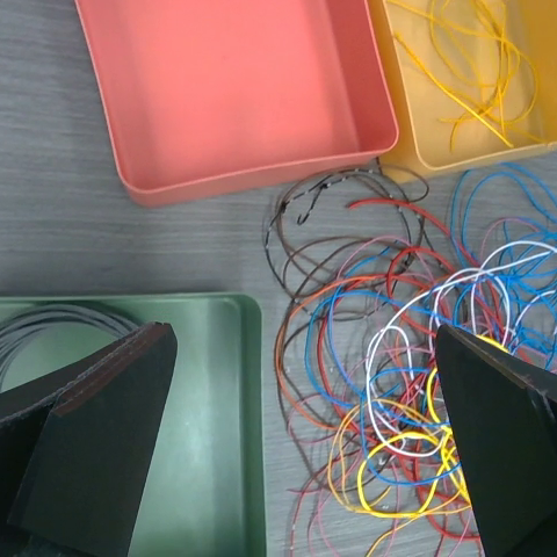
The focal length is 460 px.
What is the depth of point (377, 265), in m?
0.366
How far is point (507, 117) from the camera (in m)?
0.413
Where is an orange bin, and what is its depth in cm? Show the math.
Position in the image: (232, 95)
Edges: (104, 106), (376, 50)
Size in pixels = √((376 − 104)² + (106 − 50)²) = 278 px
Physical size ≈ 18.8 cm
Depth = focal length × physical size / size in pixels = 460 × 18.8 / 278 = 31.1 cm
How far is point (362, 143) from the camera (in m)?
0.353
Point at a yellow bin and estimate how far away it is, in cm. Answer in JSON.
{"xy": [433, 41], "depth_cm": 38.8}
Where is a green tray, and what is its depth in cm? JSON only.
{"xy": [203, 496], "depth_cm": 31.9}
